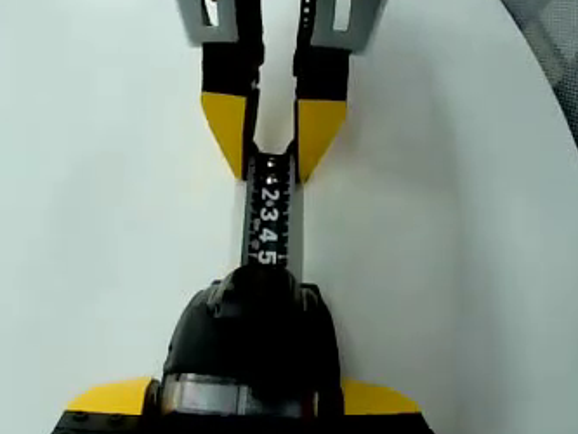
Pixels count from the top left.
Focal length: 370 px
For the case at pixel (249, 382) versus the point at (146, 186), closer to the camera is the case at pixel (249, 382).
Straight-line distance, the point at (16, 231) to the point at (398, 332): 218 mm.
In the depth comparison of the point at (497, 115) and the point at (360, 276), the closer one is the point at (360, 276).
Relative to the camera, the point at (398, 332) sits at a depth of 163 mm.
